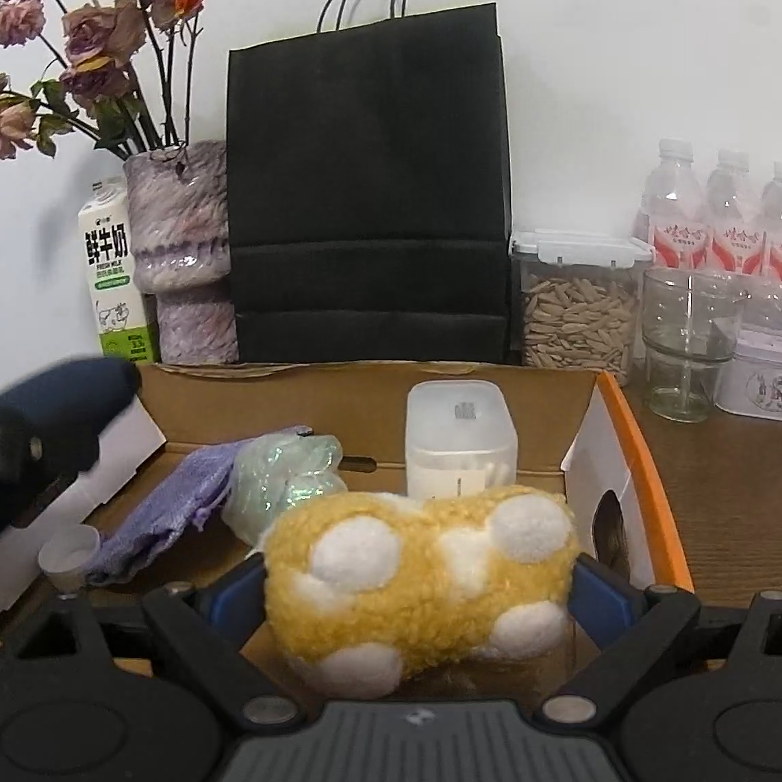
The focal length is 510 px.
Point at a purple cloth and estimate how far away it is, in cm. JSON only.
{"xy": [168, 507], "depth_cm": 23.7}
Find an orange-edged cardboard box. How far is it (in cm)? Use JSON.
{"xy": [648, 466], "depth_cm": 17.9}
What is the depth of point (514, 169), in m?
0.45
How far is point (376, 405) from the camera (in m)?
0.30
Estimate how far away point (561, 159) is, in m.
0.43
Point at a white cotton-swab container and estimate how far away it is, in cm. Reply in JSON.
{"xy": [461, 439], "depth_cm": 18.8}
